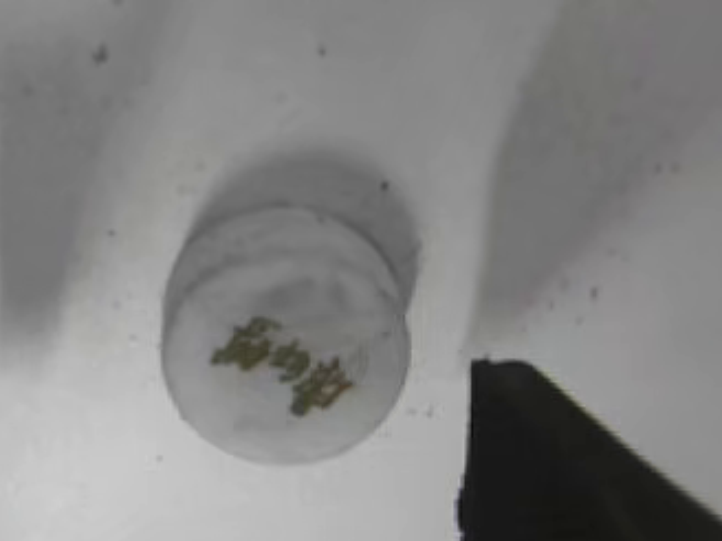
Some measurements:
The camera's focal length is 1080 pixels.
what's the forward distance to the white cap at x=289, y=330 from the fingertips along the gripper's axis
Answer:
0.8 cm.
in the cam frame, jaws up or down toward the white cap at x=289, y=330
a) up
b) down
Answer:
a)
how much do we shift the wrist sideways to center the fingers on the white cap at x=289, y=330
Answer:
Right 0.7 cm.
